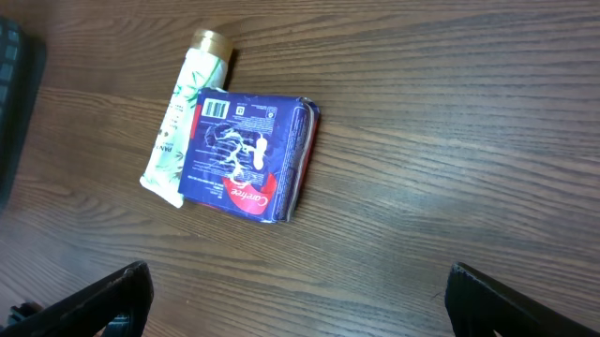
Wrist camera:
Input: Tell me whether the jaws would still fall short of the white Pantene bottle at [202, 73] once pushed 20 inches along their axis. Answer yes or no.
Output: no
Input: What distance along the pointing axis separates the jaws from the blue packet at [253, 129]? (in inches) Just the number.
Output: 8.2
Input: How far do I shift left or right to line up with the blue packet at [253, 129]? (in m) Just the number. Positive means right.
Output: -0.043
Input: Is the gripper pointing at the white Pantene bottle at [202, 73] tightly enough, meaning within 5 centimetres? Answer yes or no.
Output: no
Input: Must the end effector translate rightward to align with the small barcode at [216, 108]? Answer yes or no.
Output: no
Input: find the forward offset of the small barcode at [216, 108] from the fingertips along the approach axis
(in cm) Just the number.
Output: 23.6
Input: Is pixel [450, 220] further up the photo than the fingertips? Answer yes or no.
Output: yes
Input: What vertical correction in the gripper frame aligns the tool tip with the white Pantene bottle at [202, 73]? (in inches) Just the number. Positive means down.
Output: -1.0
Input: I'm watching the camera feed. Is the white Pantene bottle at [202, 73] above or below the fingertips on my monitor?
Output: above
